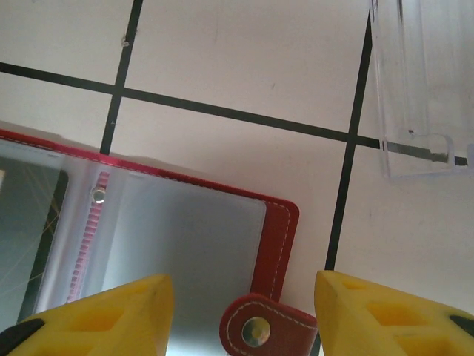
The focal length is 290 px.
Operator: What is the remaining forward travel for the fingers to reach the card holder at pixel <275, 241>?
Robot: ~28mm.
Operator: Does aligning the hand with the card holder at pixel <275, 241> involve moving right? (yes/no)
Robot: Yes.
